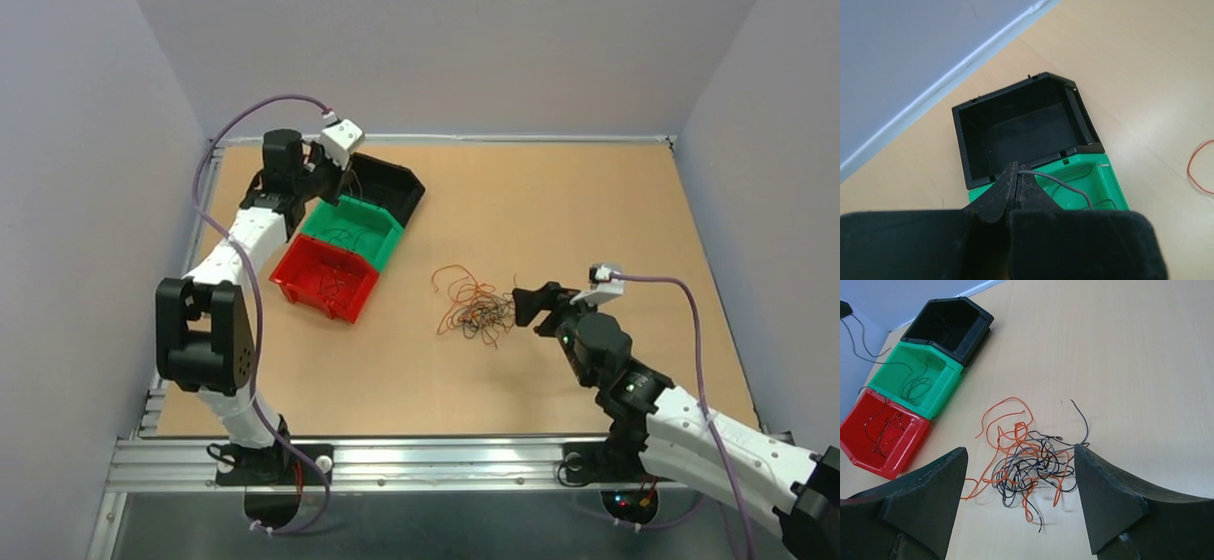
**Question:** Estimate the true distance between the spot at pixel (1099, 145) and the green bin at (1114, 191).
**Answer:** 6.1 centimeters.

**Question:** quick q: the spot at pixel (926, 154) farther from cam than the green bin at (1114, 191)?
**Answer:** Yes.

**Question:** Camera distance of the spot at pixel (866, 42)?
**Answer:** 30.6 centimeters.

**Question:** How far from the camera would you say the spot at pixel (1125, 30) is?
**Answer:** 38.9 centimeters.

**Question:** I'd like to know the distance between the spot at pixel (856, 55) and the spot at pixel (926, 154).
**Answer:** 17.1 centimeters.

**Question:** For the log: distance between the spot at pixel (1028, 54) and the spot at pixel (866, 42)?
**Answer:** 24.3 centimeters.

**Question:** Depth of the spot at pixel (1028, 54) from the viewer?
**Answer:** 41.0 centimeters.

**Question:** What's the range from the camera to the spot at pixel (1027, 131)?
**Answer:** 36.5 centimeters.

